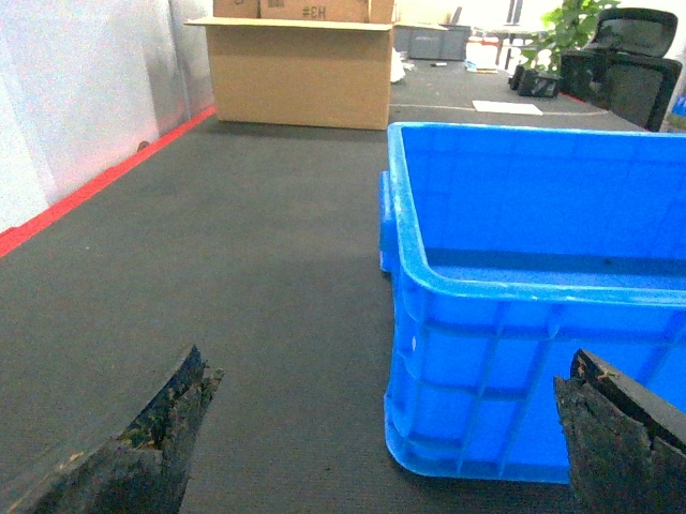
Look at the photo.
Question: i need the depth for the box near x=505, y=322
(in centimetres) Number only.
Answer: 22.4

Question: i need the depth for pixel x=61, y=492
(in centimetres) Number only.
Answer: 6.3

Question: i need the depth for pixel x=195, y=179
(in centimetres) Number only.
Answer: 79.4

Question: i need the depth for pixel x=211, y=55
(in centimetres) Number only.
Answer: 105.1

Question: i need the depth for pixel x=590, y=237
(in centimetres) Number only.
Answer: 53.9

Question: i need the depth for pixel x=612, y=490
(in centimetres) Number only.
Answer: 8.3

